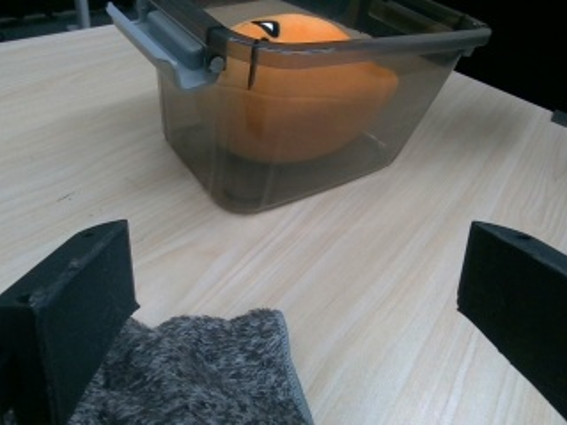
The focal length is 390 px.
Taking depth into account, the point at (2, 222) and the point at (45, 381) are 222 mm apart.
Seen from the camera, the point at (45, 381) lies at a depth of 58 mm.
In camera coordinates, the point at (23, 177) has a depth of 261 mm.
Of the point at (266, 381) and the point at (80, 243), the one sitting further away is the point at (266, 381).
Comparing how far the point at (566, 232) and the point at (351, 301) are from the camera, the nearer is the point at (351, 301).
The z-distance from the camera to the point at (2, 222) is 231 mm.
